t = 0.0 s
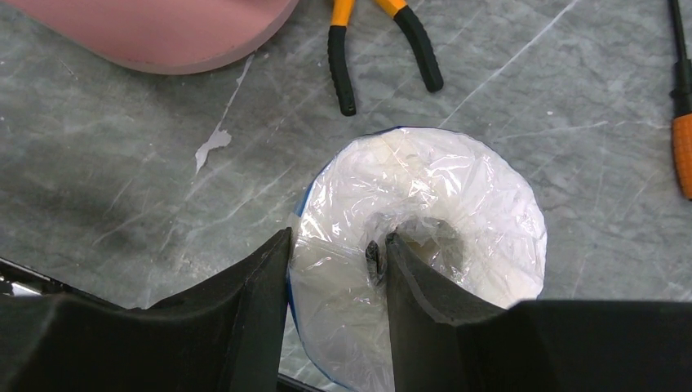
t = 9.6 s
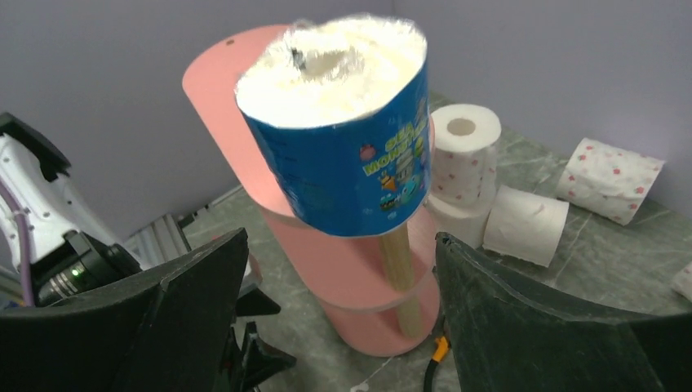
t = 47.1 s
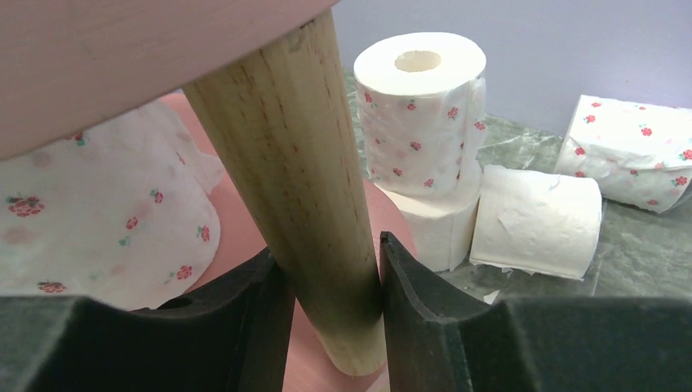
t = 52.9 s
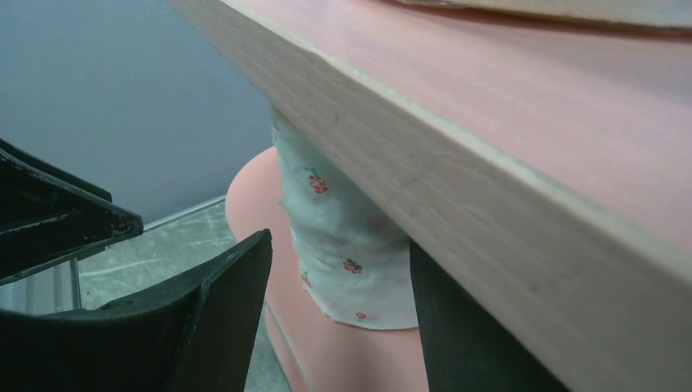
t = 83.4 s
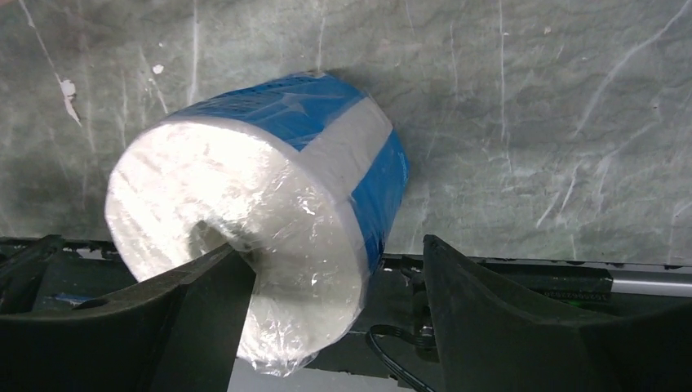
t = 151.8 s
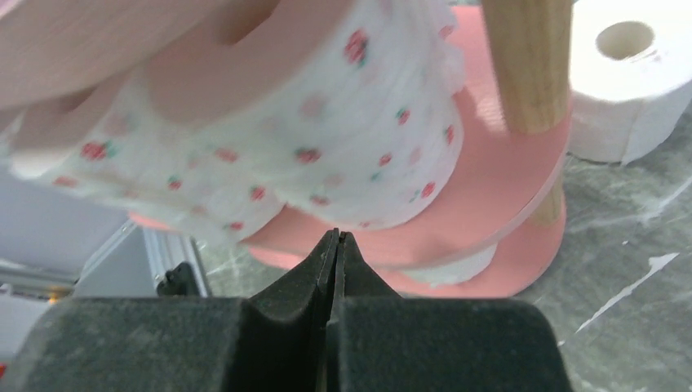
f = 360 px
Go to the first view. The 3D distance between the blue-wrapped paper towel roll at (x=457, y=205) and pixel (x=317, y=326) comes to 2.8 in.
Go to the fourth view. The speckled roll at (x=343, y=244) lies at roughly 5.8 in from the camera.
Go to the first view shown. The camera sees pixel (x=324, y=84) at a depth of 9.7 in.
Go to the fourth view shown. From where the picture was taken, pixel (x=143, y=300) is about 3.0 in away.
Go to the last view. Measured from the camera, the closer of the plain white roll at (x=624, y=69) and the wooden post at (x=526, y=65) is the wooden post.
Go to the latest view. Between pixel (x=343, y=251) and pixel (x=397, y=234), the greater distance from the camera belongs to pixel (x=397, y=234).
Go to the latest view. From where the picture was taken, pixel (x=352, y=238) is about 5.3 in away.
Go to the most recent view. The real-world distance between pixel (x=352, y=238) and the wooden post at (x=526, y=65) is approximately 3.8 in.
